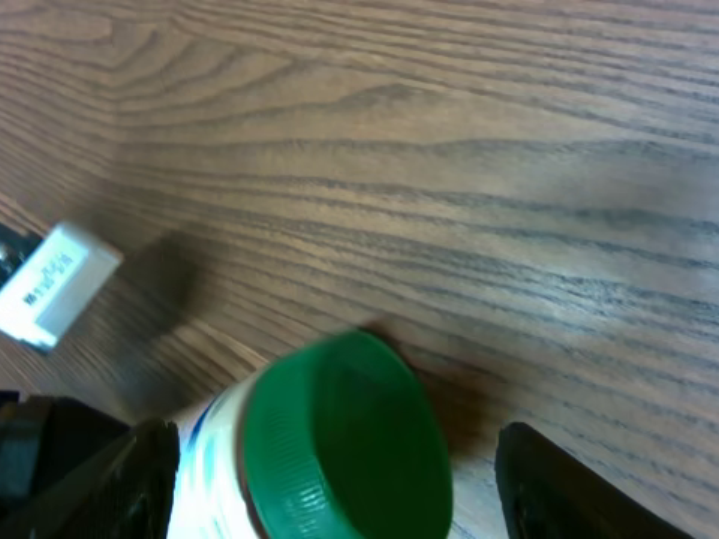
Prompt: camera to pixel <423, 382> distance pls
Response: Close to 16.8 cm.

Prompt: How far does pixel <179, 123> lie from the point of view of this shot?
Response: 22.9 cm or so.

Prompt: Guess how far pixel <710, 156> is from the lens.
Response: 12.9 cm or so.

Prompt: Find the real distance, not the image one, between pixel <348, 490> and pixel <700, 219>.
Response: Somewhere around 11.5 cm.

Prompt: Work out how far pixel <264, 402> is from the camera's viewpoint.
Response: 12.7 cm, roughly.

